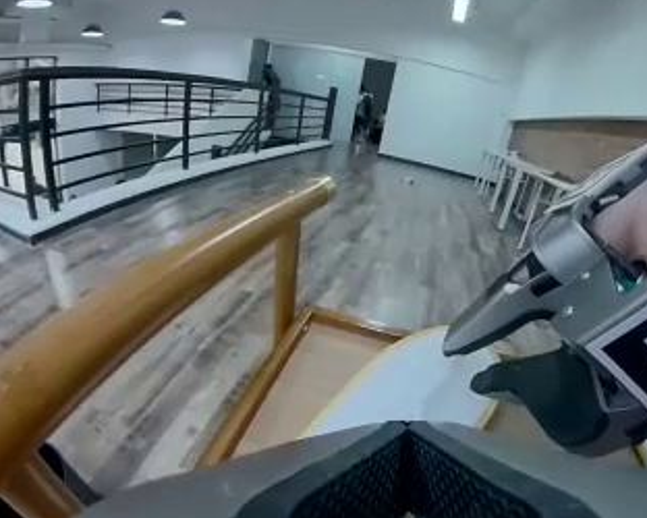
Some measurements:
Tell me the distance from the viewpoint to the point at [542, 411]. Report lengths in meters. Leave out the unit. 0.14
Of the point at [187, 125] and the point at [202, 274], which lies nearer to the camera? point at [202, 274]
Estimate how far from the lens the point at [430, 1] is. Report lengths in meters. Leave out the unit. 4.71
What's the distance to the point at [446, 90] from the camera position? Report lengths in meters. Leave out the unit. 5.18
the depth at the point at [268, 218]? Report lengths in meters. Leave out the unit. 0.22
